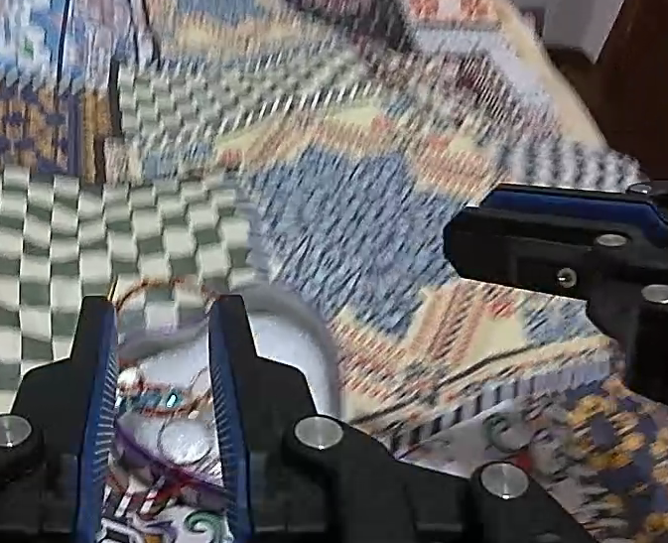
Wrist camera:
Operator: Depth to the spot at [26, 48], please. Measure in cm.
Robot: That's 39.6 cm.
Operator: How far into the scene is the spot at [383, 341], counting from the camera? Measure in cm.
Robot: About 30.2 cm.
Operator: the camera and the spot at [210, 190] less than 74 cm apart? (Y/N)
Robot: Y
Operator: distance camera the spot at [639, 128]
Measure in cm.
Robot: Roughly 194.7 cm.
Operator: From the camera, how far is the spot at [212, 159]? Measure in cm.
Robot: Estimated at 37.2 cm.
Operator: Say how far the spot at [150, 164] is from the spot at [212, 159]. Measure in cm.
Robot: About 4.0 cm apart.
